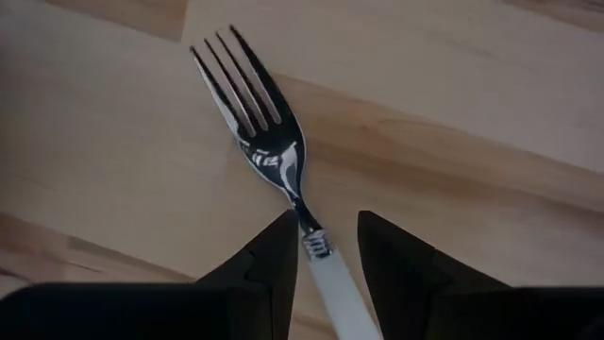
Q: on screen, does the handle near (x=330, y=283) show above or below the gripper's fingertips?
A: Below
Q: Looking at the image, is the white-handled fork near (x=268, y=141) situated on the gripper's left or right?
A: left
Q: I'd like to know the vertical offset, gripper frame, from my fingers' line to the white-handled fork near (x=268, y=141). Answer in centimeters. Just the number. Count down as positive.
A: -2.8
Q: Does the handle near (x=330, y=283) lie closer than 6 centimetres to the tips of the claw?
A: Yes
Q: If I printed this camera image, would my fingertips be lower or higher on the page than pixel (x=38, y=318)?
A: Higher
